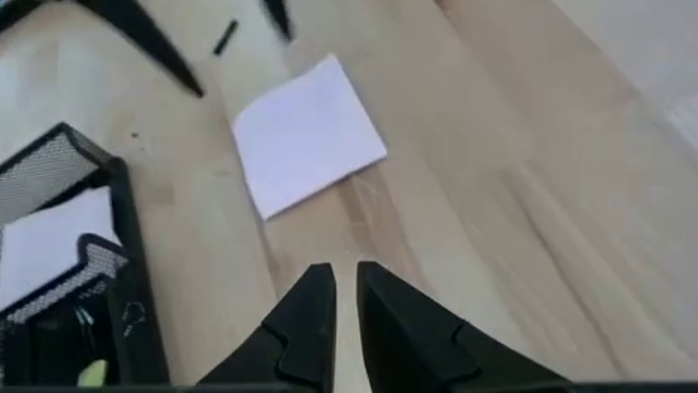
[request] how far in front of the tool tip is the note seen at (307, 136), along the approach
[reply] 165 mm
